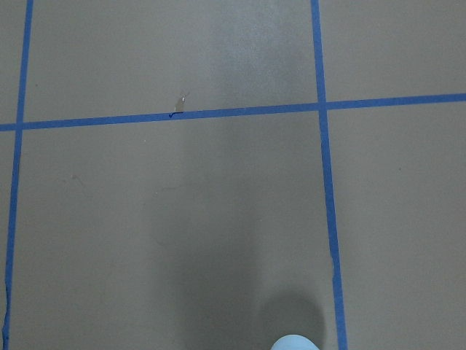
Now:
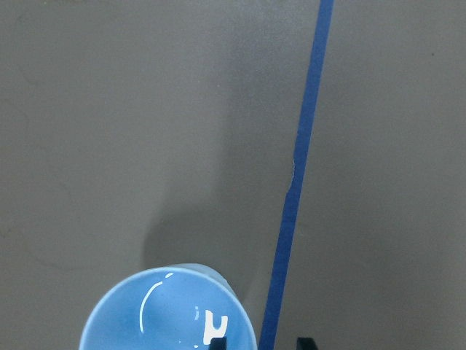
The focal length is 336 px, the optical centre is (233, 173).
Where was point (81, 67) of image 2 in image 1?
[187, 231]
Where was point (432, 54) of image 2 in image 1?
[396, 167]
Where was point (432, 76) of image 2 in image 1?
[399, 182]
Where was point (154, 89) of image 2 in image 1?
[234, 233]
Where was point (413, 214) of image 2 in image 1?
[410, 272]
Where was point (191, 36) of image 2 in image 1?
[246, 195]
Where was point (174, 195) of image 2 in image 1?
[263, 296]
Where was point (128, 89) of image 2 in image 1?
[218, 237]
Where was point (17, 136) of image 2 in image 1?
[162, 283]
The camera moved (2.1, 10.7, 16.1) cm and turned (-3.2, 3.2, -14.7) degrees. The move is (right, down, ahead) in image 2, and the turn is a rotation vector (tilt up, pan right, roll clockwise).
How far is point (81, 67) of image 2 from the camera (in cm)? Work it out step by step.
Match in image 1: (187, 231)
Lens distortion: small
Without the rotation = (187, 231) rotated by (3.2, -3.2, 14.7) degrees = (157, 197)
Parallax in y = 197 - 67 = 130 px
Pixels from centre = 197 - 173 = 24 px
Depth = (focal length * move down - pixels from centre * move ahead) / parallax = (336 * 10.7 - 24 * 16.1) / 130 = (3595.2 - 386.4) / 130 = 3208.8 / 130 = 24.7 cm
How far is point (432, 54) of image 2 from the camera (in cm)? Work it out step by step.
Match in image 1: (396, 167)
Lens distortion: small
Without the rotation = (396, 167) rotated by (3.2, -3.2, 14.7) degrees = (372, 187)
Parallax in y = 187 - 54 = 133 px
Pixels from centre = 187 - 173 = 14 px
Depth = (focal length * move down - pixels from centre * move ahead) / parallax = (336 * 10.7 - 14 * 16.1) / 133 = (3595.2 - 225.4) / 133 = 3369.8 / 133 = 25.3 cm
